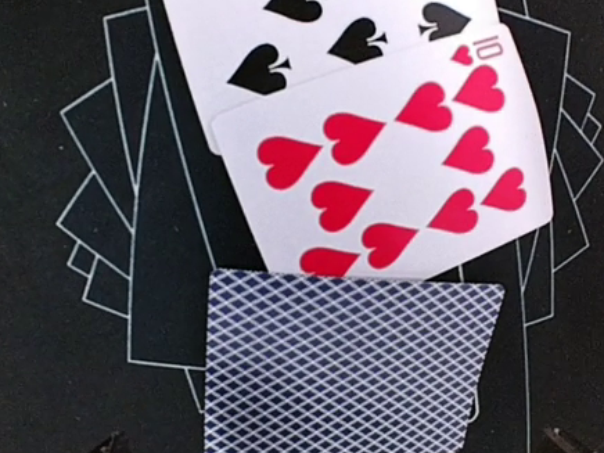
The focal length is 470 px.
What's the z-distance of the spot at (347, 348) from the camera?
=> About 5.1 inches.
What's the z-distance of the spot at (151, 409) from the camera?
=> About 5.0 inches.
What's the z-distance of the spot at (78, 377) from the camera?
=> About 4.8 inches.
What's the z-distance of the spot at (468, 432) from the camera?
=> About 5.7 inches.
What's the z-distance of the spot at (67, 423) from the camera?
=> About 4.9 inches.
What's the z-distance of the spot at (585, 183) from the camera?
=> About 5.1 inches.
